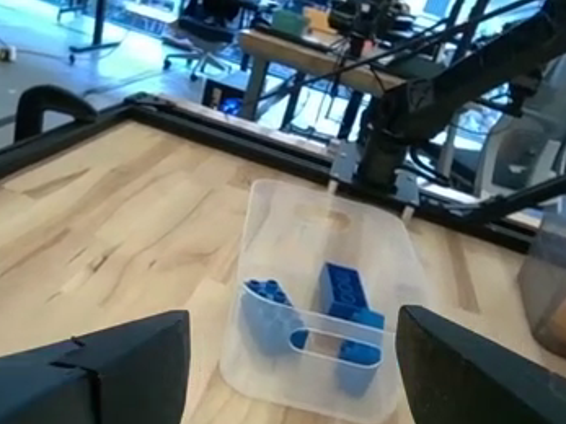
* **3D distance between the spot at pixel (173, 359) and the spot at pixel (229, 44):** 141 inches
* **the spot at pixel (512, 209) observed depth:** 29 inches
* **the spot at pixel (20, 295)-to-spot at pixel (504, 121) depth gap:** 73 inches
